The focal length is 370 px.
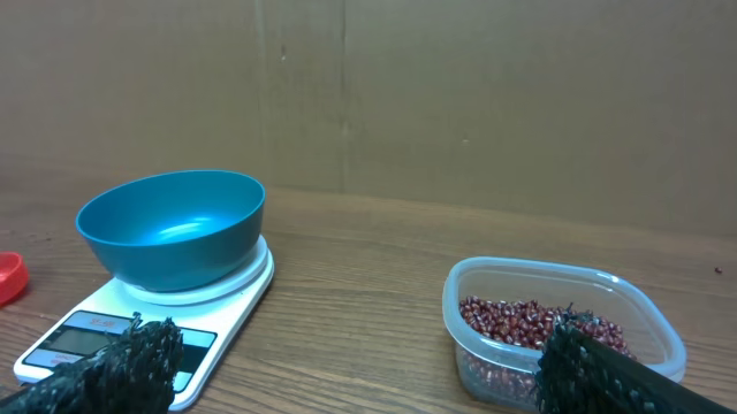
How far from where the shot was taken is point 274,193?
0.644m

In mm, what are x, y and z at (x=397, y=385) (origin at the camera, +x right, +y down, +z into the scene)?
(26, 146, 300)

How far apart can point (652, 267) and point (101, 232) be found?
62.1 centimetres

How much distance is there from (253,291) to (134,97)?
513mm

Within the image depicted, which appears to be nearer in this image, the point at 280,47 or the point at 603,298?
the point at 603,298

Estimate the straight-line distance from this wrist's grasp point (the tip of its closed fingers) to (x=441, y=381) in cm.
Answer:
24.5

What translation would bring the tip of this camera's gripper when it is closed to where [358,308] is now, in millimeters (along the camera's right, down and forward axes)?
(-7, 71, 288)

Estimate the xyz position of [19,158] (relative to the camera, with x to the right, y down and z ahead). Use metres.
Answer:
(-0.730, -0.099, 0.782)

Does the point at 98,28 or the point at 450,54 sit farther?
the point at 98,28

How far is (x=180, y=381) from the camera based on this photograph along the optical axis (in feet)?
0.915

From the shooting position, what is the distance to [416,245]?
0.498 meters

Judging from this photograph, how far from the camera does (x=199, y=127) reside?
26.10 inches

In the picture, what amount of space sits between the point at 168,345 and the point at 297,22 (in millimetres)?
560

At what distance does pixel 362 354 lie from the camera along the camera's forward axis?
328 millimetres

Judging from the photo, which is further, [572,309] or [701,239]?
[701,239]

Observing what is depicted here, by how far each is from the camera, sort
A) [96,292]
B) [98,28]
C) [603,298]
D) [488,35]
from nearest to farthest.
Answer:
[603,298]
[96,292]
[488,35]
[98,28]

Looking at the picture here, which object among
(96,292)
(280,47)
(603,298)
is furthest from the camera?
(280,47)

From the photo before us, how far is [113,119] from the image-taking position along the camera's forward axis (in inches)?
27.48

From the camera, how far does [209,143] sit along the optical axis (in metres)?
0.671

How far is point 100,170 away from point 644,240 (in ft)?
3.076

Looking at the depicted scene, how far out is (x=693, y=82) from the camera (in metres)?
0.474

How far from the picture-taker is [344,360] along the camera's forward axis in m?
0.322

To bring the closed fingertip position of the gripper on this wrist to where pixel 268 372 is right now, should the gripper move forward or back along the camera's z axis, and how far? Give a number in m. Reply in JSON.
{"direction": "forward", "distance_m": 0.214}

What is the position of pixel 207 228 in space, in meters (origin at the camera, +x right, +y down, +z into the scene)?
(-0.183, 0.027, 0.433)

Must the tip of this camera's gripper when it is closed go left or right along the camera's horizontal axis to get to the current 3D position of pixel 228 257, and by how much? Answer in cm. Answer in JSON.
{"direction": "left", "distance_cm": 12.4}

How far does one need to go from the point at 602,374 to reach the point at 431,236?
45.1 centimetres

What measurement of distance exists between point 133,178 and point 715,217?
948 mm
